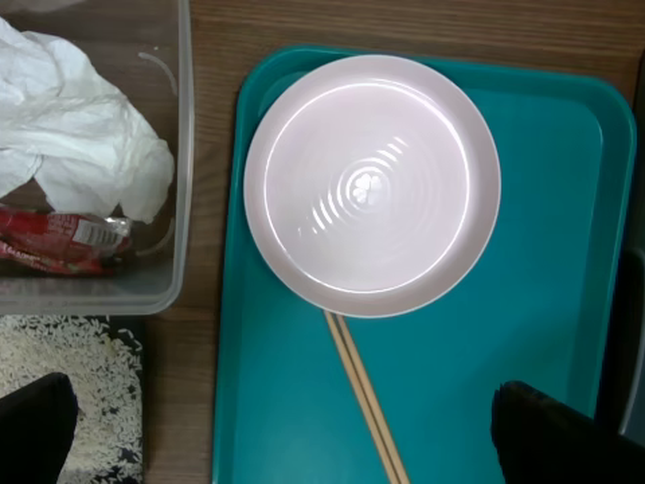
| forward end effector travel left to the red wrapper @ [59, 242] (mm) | 201 |
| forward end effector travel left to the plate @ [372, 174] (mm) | 246 |
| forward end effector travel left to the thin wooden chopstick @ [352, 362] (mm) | 198 |
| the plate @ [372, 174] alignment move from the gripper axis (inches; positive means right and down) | [2.6, 1.0] |
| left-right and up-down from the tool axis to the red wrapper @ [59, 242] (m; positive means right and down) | [-0.157, 0.060] |
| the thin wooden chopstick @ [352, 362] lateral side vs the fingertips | right |
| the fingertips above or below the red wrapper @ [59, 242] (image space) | below |
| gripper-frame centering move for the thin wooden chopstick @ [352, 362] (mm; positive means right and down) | [53, 164] |
